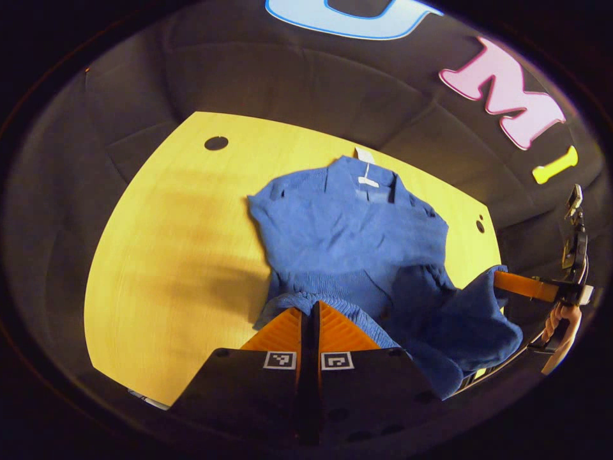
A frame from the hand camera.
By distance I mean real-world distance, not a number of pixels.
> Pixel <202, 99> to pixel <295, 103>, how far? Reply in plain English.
0.26 meters or so.
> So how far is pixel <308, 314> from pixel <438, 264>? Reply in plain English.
Looks like 0.37 meters.
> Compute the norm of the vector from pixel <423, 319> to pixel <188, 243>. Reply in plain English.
It's about 0.44 meters.
